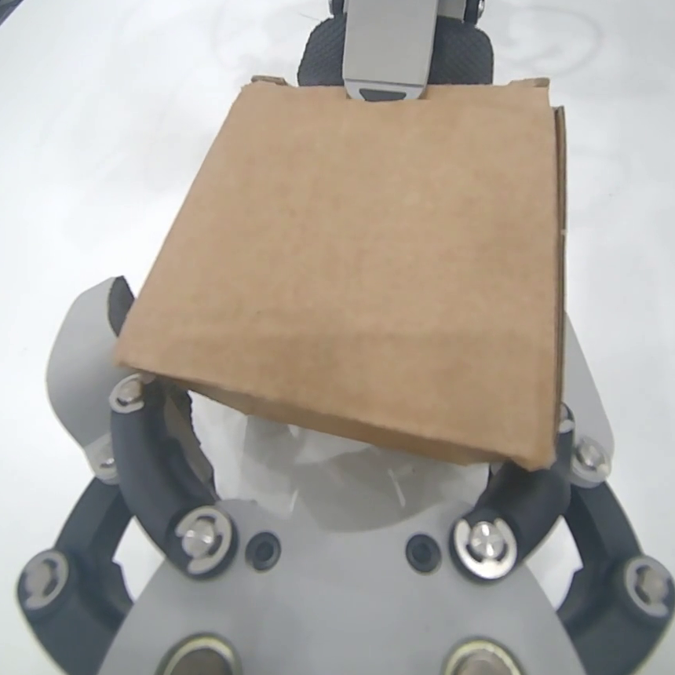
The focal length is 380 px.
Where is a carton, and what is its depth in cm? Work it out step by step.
Position in the image: (370, 243)
Endpoints: (162, 244), (564, 277)
Span in pixels = √((564 − 162)² + (277 − 244)²) = 403 px
Real span ≈ 8.7 cm
Depth = focal length × real span ÷ span in pixels = 380 × 8.7 ÷ 403 = 8.2 cm
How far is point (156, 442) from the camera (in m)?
0.073
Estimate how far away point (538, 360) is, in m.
0.068
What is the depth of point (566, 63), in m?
0.205
